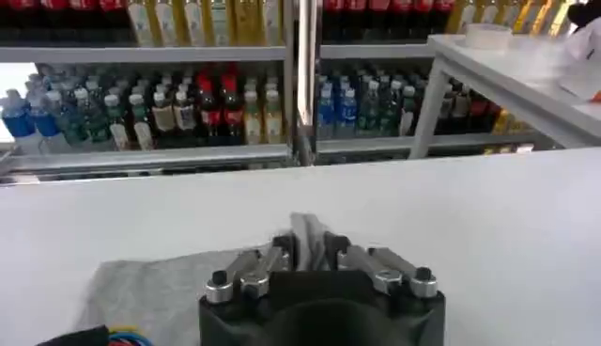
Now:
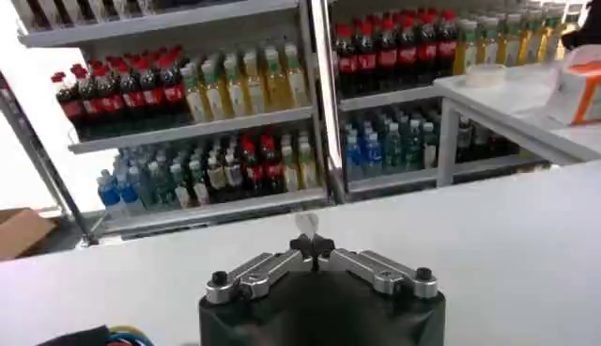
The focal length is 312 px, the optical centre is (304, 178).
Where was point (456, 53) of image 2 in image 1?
[454, 9]
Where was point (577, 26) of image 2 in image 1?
out of view
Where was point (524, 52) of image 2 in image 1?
[521, 22]
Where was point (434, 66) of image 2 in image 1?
[429, 20]
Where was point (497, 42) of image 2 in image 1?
[497, 5]
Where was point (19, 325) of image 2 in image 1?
out of view
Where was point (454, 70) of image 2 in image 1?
[449, 28]
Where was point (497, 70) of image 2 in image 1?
[501, 33]
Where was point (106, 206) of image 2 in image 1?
[15, 137]
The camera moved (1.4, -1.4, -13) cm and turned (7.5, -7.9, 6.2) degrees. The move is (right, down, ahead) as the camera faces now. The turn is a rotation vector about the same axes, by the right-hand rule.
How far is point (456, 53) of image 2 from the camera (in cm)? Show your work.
Match in image 1: (454, 9)
Lens distortion: small
Corrected for the turn = (454, 9) rotated by (-7.5, 7.9, -6.2) degrees = (481, 31)
Disparity in x = 481 - 456 = 25 px
Pixels from centre = 481 - 304 = 177 px
Depth = (focal length * move right - pixels from centre * move ahead) / disparity = (312 * 1.4 - 177 * (-13)) / 25 = (436.8 - (-2301)) / 25 = 2737.8 / 25 = 109.5 cm
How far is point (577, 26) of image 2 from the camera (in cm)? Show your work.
Match in image 1: out of view, so can't triangulate
Depth by eye ≈ 105.3 cm
